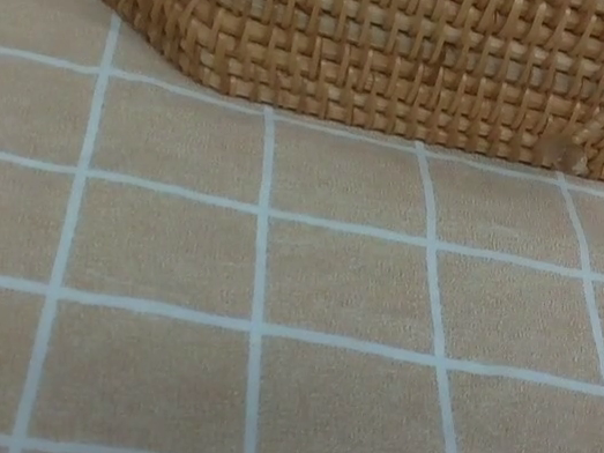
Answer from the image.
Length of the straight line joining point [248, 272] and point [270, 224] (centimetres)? 1.9 cm
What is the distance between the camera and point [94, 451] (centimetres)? 21.5 cm
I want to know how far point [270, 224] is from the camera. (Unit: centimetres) 27.4 cm
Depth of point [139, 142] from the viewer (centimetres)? 28.0 cm
